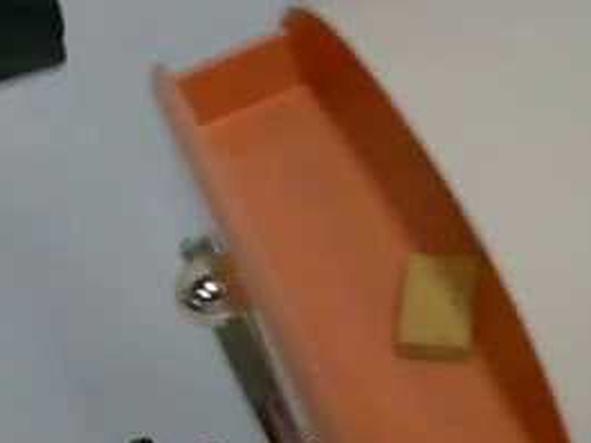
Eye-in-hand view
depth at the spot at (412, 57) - 0.256 meters
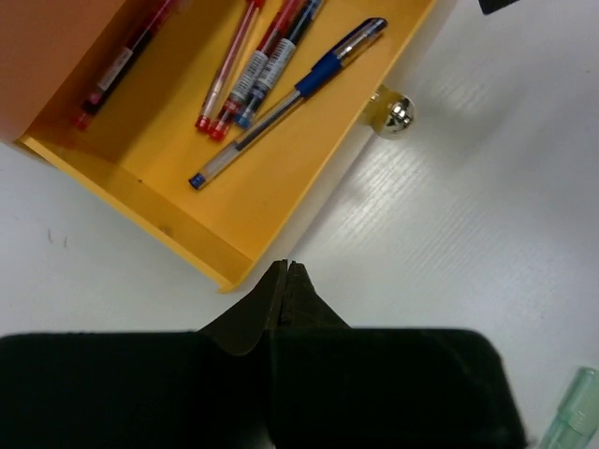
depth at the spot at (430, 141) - 0.313 meters
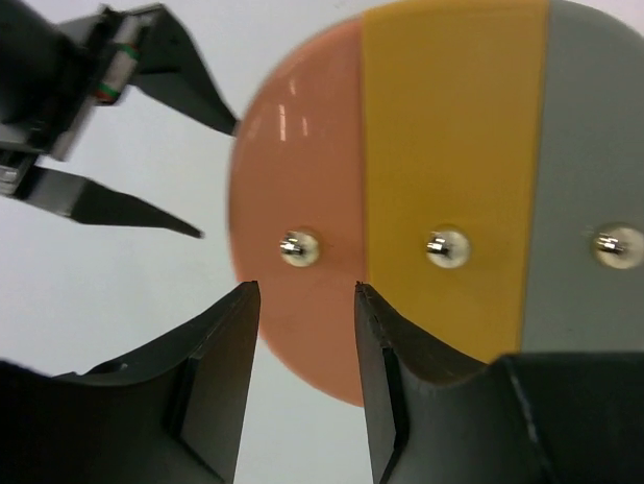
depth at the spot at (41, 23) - 0.187 meters
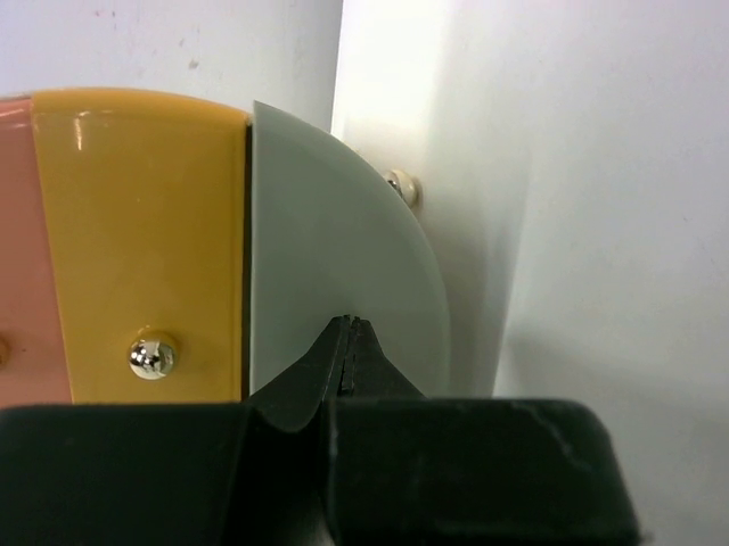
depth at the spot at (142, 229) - 0.191 meters
